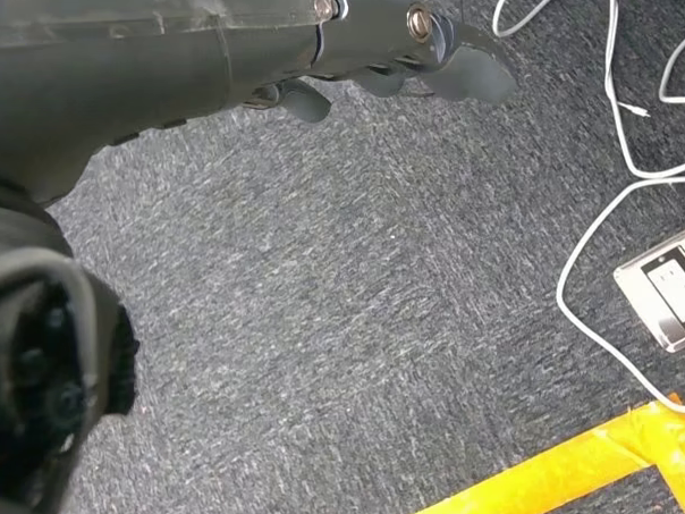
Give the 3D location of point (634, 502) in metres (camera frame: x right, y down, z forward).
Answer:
(0.328, 0.277, 0.507)

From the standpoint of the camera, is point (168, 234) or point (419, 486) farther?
point (168, 234)

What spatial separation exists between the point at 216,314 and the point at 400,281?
32.9 centimetres

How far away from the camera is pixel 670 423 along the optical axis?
508 mm

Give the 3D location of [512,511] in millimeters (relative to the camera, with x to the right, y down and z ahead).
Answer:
(207, 310, 568)

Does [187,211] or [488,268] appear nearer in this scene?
[488,268]

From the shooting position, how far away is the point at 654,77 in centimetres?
60.5

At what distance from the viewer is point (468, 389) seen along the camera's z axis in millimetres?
627

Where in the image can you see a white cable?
[636, 185]

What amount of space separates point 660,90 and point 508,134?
0.662 feet

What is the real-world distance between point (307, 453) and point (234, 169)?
49.8 cm

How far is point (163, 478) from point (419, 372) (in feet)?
1.526

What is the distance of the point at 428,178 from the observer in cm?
72.7

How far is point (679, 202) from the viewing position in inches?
21.93

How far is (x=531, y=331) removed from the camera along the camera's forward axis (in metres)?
0.606

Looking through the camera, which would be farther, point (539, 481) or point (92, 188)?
point (92, 188)

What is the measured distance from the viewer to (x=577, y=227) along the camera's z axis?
608 mm

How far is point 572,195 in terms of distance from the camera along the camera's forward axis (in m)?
0.621
